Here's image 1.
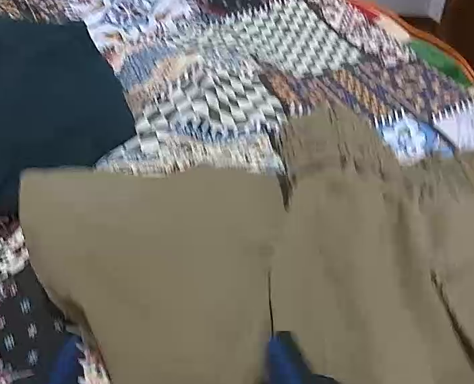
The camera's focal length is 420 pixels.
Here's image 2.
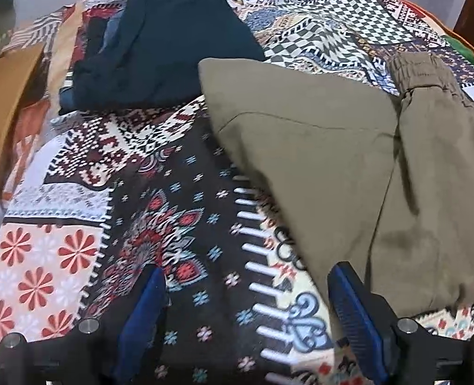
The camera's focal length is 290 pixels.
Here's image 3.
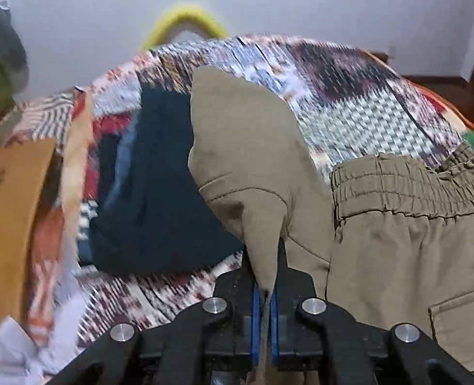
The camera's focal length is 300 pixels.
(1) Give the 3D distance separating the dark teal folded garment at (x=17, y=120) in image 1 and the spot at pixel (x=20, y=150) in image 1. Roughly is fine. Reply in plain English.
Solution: They're about 4 cm apart.
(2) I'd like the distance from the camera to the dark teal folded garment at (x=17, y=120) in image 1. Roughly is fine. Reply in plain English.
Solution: Close to 38 cm.
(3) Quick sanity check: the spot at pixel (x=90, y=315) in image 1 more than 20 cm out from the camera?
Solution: no
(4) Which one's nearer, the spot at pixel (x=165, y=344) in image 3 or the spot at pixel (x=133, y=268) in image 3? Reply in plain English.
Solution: The spot at pixel (x=165, y=344) in image 3 is closer to the camera.
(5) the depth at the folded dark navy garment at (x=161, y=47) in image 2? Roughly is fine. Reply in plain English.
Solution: The folded dark navy garment at (x=161, y=47) in image 2 sits about 35 cm away.
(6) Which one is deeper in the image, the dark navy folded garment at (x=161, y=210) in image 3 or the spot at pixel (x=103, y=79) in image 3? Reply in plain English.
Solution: The spot at pixel (x=103, y=79) in image 3, I'd say.
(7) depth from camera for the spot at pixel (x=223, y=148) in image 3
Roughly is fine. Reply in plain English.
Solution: The spot at pixel (x=223, y=148) in image 3 sits about 12 cm away.
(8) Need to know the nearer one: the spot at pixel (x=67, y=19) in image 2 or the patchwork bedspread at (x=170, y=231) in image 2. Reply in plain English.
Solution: I'd say the patchwork bedspread at (x=170, y=231) in image 2.
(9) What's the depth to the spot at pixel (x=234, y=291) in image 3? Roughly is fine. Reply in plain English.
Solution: 9 cm from the camera.
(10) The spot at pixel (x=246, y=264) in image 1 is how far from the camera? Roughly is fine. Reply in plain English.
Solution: 17 cm or so.
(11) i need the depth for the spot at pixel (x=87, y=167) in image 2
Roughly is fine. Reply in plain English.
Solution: About 28 cm from the camera.
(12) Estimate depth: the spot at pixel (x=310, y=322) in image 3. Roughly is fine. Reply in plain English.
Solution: The spot at pixel (x=310, y=322) in image 3 sits about 7 cm away.
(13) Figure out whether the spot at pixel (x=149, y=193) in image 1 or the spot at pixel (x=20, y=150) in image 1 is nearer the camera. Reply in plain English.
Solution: It's the spot at pixel (x=149, y=193) in image 1.
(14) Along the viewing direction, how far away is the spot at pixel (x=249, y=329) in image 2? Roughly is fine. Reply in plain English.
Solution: 11 cm, roughly.
